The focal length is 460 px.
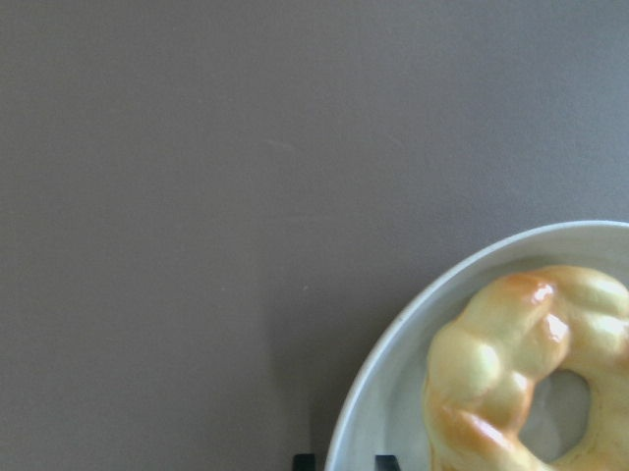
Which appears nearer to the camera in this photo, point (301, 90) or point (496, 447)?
point (496, 447)

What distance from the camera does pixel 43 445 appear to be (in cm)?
14.8

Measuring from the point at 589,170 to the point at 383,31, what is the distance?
104 millimetres

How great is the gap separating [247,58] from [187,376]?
0.116 m

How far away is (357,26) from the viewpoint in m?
0.176

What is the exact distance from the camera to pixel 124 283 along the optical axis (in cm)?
15.6

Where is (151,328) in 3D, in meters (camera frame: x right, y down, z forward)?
(-0.056, 0.031, 0.156)

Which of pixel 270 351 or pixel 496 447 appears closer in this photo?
pixel 496 447

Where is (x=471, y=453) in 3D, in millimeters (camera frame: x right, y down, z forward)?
(49, 68, 143)

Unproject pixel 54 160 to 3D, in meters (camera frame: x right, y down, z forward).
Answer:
(-0.088, -0.026, 0.153)

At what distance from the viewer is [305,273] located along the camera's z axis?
0.167 meters

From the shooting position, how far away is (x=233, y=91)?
0.544 feet

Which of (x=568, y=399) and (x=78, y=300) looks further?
(x=568, y=399)

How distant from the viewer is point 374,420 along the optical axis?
0.525ft

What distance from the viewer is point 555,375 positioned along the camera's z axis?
0.173m

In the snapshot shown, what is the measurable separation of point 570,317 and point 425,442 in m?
0.067

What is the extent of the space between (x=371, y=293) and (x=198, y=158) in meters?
0.080

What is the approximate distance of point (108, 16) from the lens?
159 mm

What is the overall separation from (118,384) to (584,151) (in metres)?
0.202

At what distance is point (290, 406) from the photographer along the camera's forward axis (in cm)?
16.4

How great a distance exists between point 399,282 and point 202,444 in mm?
91
